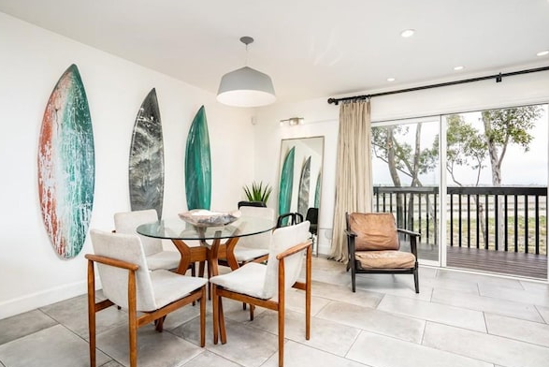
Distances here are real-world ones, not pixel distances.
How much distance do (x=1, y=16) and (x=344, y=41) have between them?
300cm

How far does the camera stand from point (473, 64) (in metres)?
3.34

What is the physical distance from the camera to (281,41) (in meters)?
2.84

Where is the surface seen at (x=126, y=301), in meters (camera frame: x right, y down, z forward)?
(-0.83, 0.67, 1.63)

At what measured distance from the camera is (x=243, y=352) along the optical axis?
194cm

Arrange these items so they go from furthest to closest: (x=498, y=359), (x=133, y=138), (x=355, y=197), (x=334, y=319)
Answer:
(x=355, y=197) → (x=133, y=138) → (x=334, y=319) → (x=498, y=359)

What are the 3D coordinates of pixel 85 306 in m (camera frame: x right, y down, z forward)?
(-1.72, 1.12, 2.63)

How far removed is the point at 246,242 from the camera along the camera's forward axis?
123 inches

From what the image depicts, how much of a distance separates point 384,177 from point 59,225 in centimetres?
406

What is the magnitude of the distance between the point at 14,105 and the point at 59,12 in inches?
34.5

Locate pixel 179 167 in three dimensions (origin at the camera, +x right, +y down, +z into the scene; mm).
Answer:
(-1317, -227, 3984)

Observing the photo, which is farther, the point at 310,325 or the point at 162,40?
the point at 162,40

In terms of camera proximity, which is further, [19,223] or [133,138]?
[133,138]

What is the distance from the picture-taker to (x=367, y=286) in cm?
322

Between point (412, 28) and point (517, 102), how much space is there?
1851 mm

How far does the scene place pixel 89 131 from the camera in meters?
2.97

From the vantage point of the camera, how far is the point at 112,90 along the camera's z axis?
10.5 ft

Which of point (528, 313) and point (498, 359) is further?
point (528, 313)

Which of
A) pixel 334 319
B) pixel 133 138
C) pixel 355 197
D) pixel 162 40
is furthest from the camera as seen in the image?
pixel 355 197

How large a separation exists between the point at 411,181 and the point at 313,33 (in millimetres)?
2561

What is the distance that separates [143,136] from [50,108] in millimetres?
953

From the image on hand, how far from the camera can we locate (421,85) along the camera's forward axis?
394 cm

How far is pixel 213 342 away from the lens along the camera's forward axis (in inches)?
80.2
